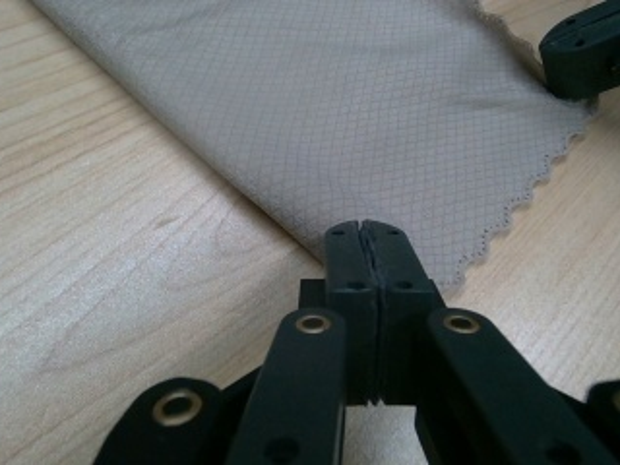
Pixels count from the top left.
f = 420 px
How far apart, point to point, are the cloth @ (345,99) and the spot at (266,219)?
1.8 in
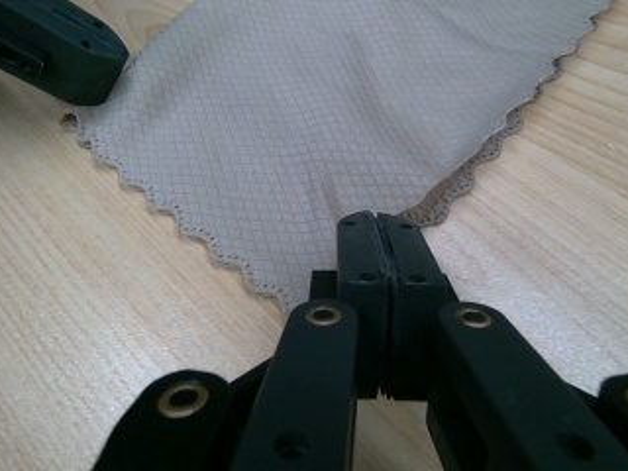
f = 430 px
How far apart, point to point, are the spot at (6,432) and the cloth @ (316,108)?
4.8 in
